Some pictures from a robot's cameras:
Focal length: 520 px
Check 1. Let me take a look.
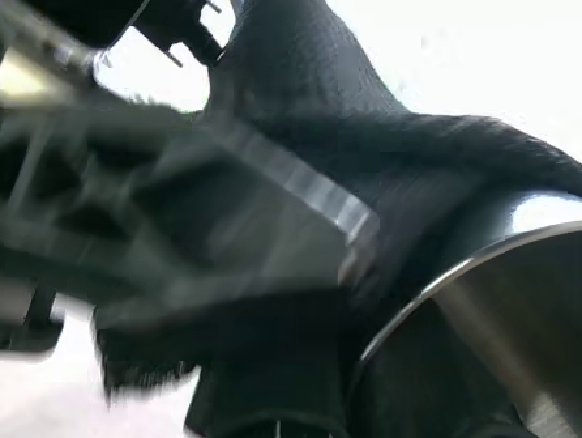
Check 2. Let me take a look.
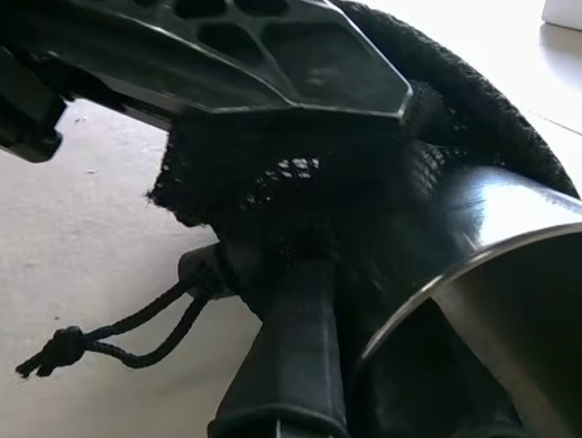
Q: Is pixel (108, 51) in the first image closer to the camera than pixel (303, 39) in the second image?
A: no
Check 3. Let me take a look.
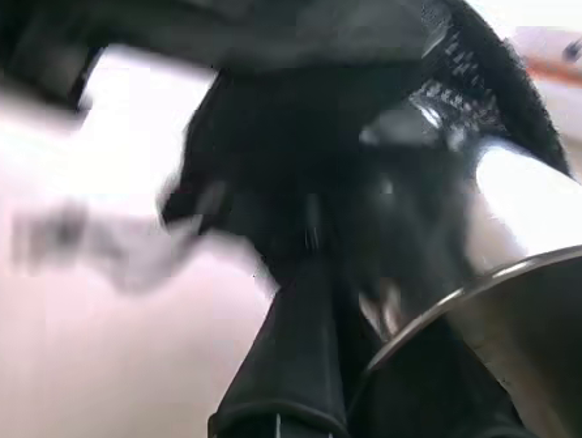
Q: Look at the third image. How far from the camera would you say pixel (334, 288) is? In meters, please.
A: about 0.073 metres
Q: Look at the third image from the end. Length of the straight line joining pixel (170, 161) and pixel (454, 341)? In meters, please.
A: about 0.041 metres
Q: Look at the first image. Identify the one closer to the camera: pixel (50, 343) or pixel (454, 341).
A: pixel (454, 341)
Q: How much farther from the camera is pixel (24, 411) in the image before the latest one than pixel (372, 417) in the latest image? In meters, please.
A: 0.080 metres
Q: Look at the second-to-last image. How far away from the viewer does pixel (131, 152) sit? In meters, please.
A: about 0.240 metres
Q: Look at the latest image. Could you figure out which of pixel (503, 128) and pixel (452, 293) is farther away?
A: pixel (503, 128)
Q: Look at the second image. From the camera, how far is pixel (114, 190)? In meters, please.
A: about 0.220 metres
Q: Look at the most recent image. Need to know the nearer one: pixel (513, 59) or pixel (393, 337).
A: pixel (393, 337)
